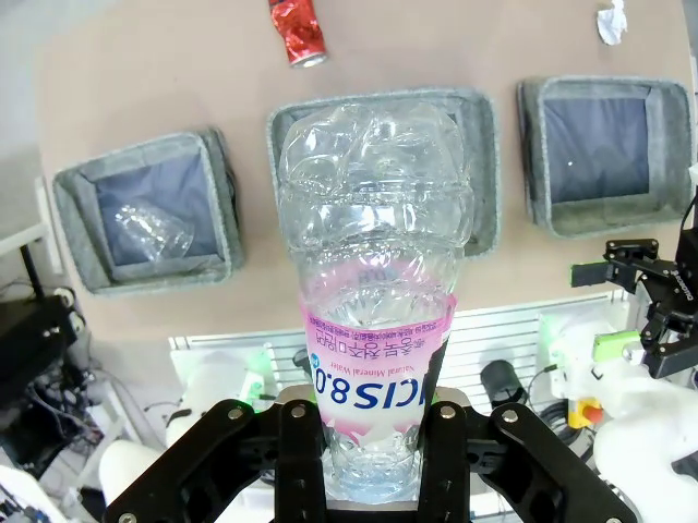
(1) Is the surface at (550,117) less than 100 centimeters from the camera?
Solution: yes
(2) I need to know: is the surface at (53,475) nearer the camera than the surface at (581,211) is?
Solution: no
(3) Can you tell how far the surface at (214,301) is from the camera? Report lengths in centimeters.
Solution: approx. 63.7 centimeters
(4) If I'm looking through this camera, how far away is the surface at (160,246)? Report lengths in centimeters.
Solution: approx. 59.7 centimeters
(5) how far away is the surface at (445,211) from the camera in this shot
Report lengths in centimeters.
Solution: approx. 8.7 centimeters
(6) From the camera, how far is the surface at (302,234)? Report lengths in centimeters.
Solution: approx. 9.0 centimeters
